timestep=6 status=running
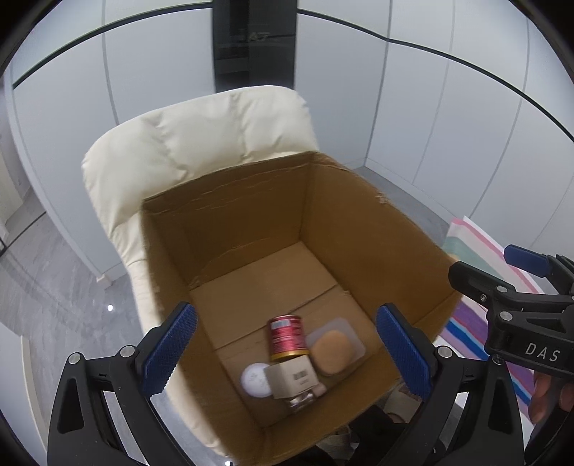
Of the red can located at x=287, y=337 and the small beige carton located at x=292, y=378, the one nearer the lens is the small beige carton.
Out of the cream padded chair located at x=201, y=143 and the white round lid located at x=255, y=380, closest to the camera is the white round lid.
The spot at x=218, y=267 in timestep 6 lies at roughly 40.2 centimetres from the camera.
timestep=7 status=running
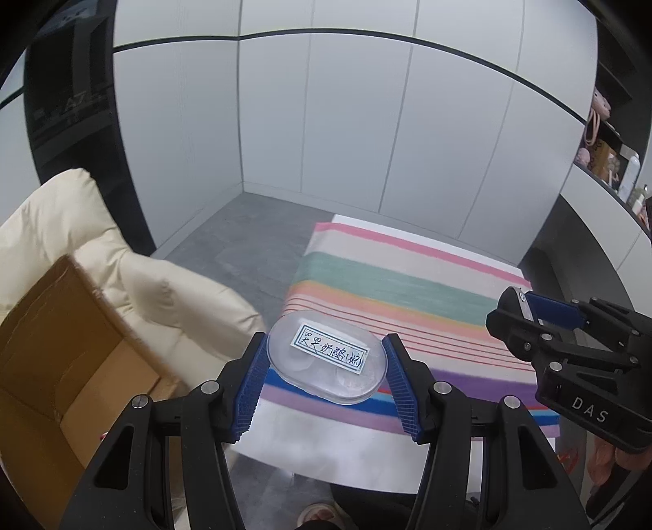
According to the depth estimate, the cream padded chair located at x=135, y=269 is 35.0 centimetres from the camera.
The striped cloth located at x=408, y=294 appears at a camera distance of 44.8 centimetres.
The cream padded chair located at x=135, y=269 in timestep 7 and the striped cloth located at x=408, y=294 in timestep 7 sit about 50.1 centimetres from each other.
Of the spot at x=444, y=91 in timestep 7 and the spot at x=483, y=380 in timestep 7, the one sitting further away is the spot at x=444, y=91 in timestep 7.
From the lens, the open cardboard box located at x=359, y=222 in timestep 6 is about 31.3 centimetres away.
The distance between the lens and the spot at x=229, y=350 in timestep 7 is 36.0 centimetres.
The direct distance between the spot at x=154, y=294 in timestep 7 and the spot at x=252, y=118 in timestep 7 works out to 124.3 centimetres.
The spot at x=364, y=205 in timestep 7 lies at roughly 132.8 centimetres from the camera.
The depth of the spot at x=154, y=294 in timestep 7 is 34.6 centimetres.
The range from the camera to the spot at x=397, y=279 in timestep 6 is 28.4 centimetres.
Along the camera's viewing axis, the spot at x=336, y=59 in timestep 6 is 80.9 centimetres out.
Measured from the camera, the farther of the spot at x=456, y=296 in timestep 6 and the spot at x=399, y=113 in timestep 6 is the spot at x=399, y=113 in timestep 6.
